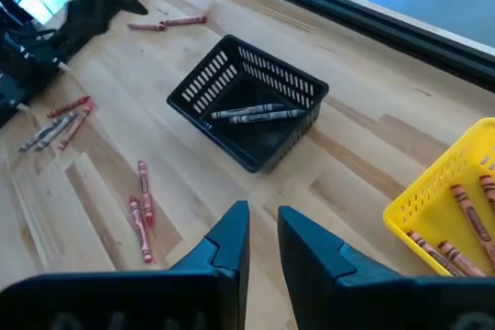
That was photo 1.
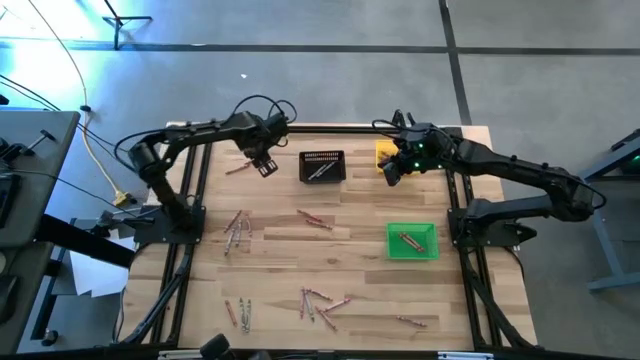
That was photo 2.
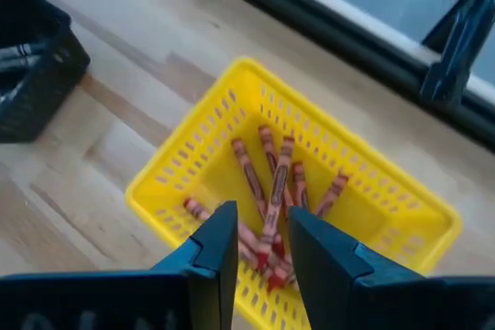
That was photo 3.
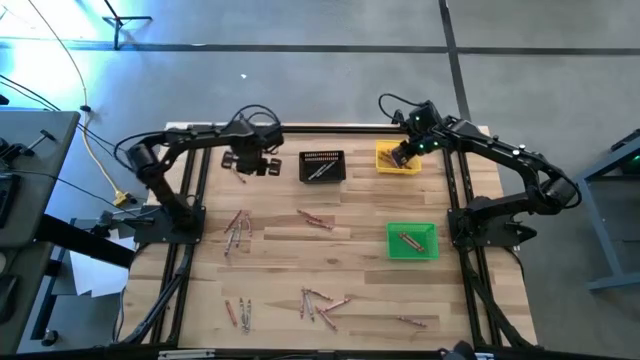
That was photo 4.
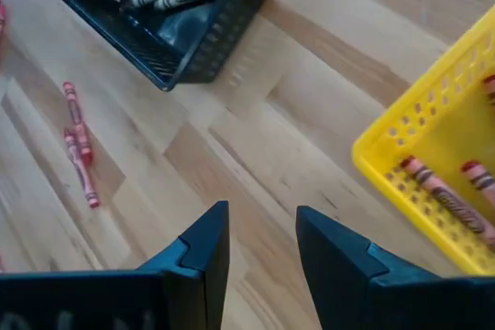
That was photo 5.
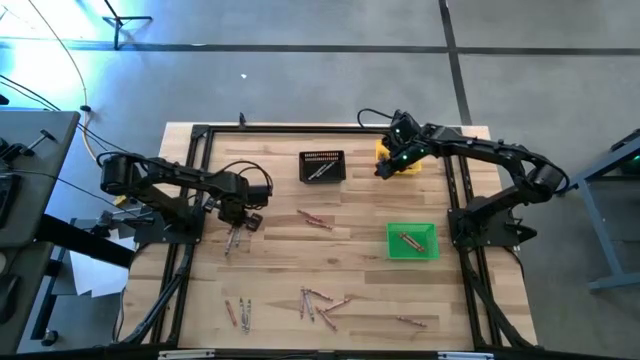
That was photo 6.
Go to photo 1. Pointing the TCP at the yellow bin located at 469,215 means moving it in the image down.
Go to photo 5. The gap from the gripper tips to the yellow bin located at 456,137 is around 118 mm.
